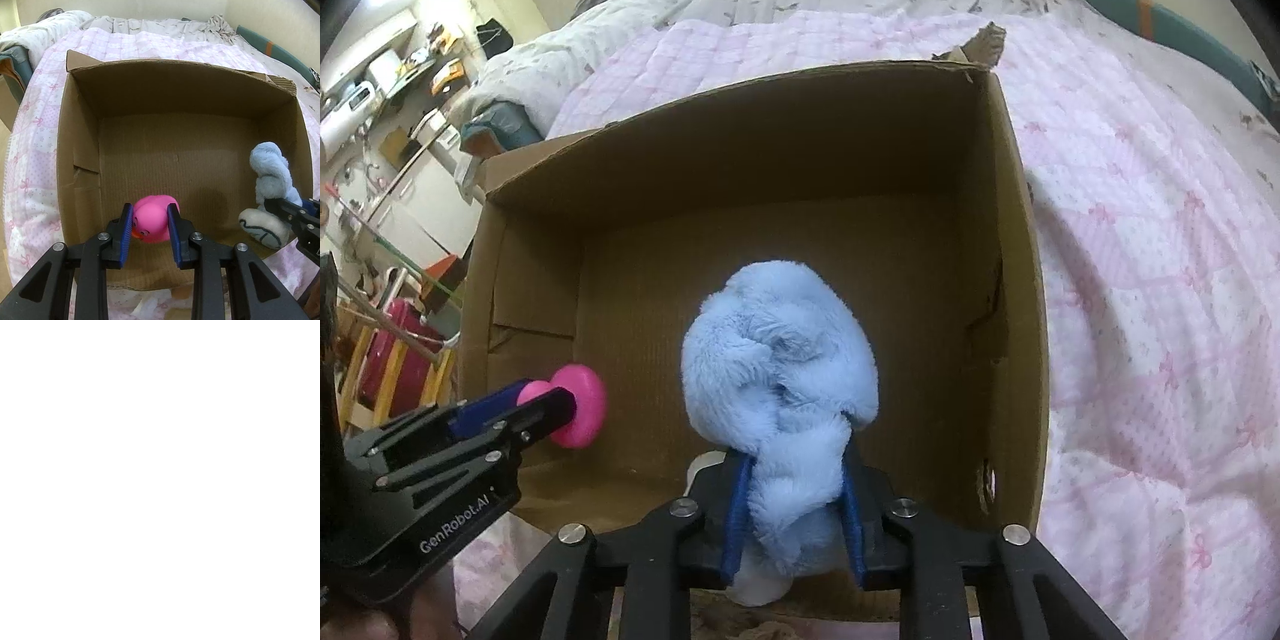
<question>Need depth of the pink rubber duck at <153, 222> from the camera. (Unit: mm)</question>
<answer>106 mm.</answer>
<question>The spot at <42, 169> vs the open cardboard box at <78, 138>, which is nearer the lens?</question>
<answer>The open cardboard box at <78, 138>.</answer>
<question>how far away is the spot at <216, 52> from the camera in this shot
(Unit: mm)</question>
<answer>551 mm.</answer>
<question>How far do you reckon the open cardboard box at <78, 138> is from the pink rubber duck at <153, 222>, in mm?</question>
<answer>95 mm.</answer>
